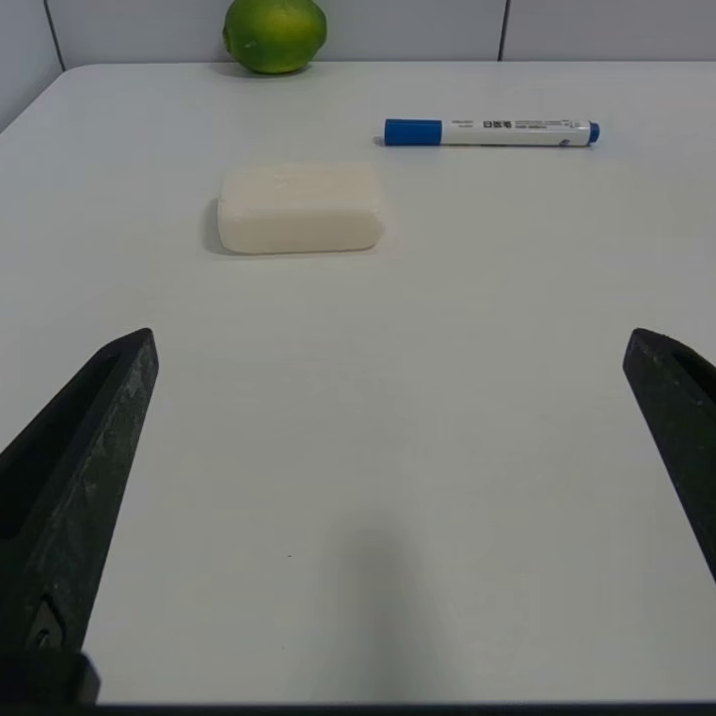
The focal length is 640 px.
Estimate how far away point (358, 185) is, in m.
0.333
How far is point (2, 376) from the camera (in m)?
0.265
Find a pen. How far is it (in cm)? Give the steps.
Position in the image: (491, 133)
Opposite edges: (383, 132), (598, 132)
Size in the image = 598 - 383 = 215 px
True size ~ 14.3 cm
Distance from the camera = focal length * true size / size in the image = 640 * 14.3 / 215 = 42.6 cm
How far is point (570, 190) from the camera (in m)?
0.387
